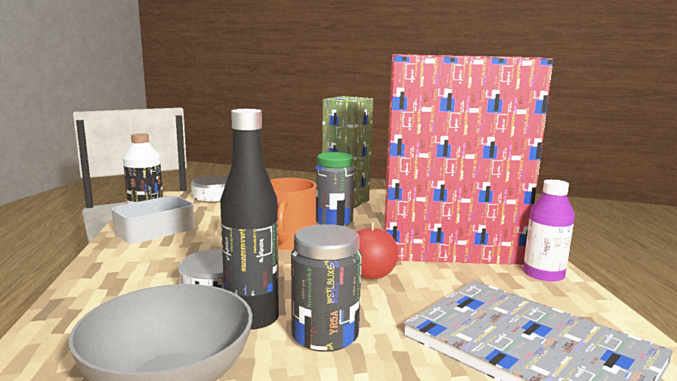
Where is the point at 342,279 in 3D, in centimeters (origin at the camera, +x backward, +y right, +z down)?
(-50.3, 0.4, 8.5)

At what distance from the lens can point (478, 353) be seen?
50.4cm

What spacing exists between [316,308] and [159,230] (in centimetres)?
40.5

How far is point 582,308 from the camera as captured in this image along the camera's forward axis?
62.5 centimetres

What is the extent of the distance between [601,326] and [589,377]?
0.341ft

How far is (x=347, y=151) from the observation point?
947 mm

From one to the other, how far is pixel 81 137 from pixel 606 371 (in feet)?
6.736

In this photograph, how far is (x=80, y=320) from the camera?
1.536 ft

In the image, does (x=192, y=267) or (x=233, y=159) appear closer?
(x=233, y=159)

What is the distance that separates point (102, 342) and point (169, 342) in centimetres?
6.4

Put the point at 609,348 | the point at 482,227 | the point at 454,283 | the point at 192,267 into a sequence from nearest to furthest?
1. the point at 609,348
2. the point at 192,267
3. the point at 454,283
4. the point at 482,227

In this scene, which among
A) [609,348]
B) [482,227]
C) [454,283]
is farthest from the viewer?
[482,227]

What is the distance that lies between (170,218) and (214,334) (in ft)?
1.139

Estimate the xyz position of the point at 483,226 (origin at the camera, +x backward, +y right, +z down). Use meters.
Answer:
(-0.732, 0.203, 0.050)

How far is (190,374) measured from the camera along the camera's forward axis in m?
0.409

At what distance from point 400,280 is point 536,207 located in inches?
8.02

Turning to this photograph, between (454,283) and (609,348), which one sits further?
(454,283)

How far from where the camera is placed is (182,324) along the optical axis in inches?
21.05

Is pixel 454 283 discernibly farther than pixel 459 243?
No

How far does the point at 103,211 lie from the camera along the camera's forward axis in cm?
210.7

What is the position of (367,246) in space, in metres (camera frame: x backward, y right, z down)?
(-0.660, 0.037, 0.070)

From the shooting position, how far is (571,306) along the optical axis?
0.630m

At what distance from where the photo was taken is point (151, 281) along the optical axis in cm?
67.1
